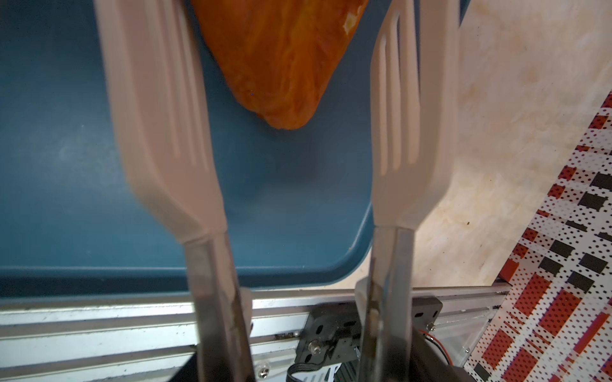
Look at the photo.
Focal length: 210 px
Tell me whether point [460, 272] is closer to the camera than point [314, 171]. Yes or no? No
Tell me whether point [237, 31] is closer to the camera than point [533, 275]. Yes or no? Yes
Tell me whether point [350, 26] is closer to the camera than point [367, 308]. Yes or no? No
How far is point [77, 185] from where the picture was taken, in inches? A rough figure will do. 4 inches, roughly.
